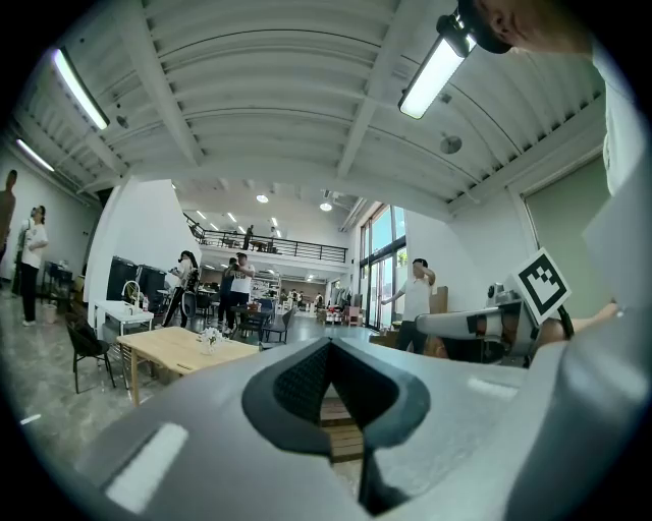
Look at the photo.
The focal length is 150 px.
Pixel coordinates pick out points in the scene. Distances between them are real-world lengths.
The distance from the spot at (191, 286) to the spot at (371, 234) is 5.64m.
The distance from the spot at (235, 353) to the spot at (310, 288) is 6.04m.
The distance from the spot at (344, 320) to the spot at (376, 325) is 1.32m.
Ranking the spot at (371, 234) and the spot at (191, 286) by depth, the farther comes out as the spot at (371, 234).
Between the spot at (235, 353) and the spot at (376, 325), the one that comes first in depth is the spot at (235, 353).
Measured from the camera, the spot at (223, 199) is 6.64m away.
